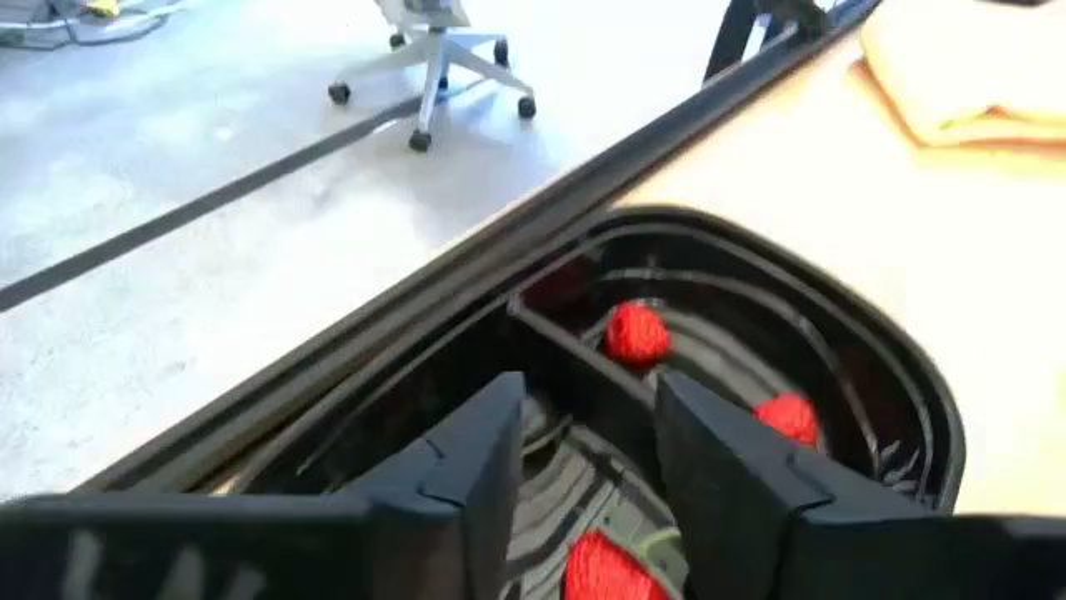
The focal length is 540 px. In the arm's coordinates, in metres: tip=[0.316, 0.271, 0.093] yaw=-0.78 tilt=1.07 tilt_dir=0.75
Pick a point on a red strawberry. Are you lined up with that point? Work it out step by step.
Red strawberry: at (608, 575)
Where the gripper would land, going straight down: (553, 533)
Error right in the image ≈ 0.016 m
Error up in the image ≈ -0.014 m
Image right, in the arm's axes = (cos(yaw), sin(yaw)) = (cos(-0.78), sin(-0.78)) = (0.711, -0.703)
Image up, in the arm's axes = (-sin(yaw), cos(yaw)) = (0.703, 0.711)
Move = error right · image right + error up · image up = 0.016 · (0.711, -0.703) + (-0.014) · (0.703, 0.711) = (0.002, -0.021) m
New position = tip + move = (0.316, 0.271) + (0.002, -0.021) = (0.318, 0.250) m
Distance to move = √(0.002² + (-0.021)²) = 0.021 m
Lined up (within 0.02 m)? 0.021 ≥ 0.02, so no
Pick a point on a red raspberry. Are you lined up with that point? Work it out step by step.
Red raspberry: at (787, 414)
Where the gripper would land, going straight down: (553, 533)
Error right in the image ≈ 0.089 m
Error up in the image ≈ 0.044 m
Image right, in the arm's axes = (cos(yaw), sin(yaw)) = (cos(-0.78), sin(-0.78)) = (0.711, -0.703)
Image up, in the arm's axes = (-sin(yaw), cos(yaw)) = (0.703, 0.711)
Move = error right · image right + error up · image up = 0.089 · (0.711, -0.703) + 0.044 · (0.703, 0.711) = (0.094, -0.031) m
New position = tip + move = (0.316, 0.271) + (0.094, -0.031) = (0.410, 0.240) m
Distance to move = √(0.094² + (-0.031)²) = 0.099 m
Lined up (within 0.02 m)? 0.099 ≥ 0.02, so no
